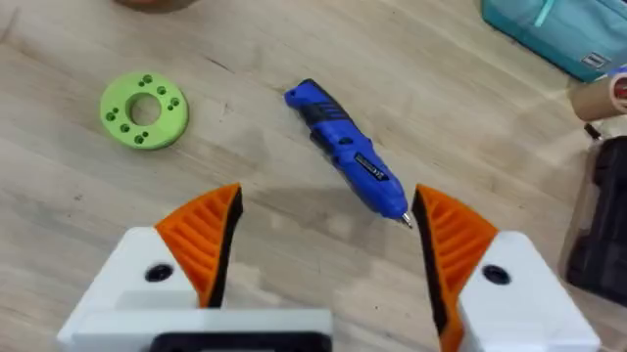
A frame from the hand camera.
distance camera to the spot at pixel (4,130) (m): 0.386
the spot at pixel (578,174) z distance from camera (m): 0.536
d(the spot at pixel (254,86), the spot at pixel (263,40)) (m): 0.061
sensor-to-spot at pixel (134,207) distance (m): 0.407
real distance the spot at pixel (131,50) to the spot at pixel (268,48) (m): 0.160
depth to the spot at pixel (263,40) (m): 0.451
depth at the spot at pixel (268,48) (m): 0.452
